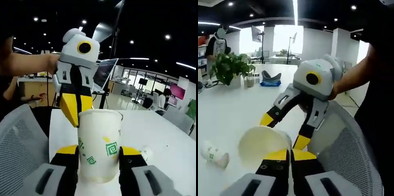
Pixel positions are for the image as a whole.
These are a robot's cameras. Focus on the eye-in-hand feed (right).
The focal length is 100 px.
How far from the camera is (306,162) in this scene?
0.257ft

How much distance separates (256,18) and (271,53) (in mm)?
2263

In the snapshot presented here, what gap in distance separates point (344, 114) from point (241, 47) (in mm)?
6245

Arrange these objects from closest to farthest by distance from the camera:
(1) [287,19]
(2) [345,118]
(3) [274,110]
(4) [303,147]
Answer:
(4) [303,147] → (3) [274,110] → (2) [345,118] → (1) [287,19]

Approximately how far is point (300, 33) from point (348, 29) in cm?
266.3

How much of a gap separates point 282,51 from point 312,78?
4374 millimetres

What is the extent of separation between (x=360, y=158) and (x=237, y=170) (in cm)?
35.7

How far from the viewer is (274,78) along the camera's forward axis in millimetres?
803

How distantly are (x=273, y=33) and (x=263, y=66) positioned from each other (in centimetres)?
436.5

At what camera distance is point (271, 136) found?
116 mm

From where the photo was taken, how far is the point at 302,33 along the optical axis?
4.708m

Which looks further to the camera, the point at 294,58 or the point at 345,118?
the point at 294,58

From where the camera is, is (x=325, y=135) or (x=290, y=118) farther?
(x=290, y=118)

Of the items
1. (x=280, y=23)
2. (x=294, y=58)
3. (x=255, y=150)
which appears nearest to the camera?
(x=255, y=150)

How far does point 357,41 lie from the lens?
4.155 metres

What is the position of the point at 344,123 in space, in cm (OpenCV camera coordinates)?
(16.0, 8.3, 29.9)

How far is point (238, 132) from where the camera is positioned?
358 mm

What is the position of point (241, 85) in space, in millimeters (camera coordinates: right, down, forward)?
(-490, -115, 799)

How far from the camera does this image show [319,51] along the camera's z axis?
5037mm

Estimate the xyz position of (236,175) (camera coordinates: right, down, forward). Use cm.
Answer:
(-17.6, 23.7, 19.6)

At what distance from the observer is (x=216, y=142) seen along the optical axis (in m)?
0.280

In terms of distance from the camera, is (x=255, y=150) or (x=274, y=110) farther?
(x=274, y=110)

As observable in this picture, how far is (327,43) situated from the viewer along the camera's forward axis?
4872 mm
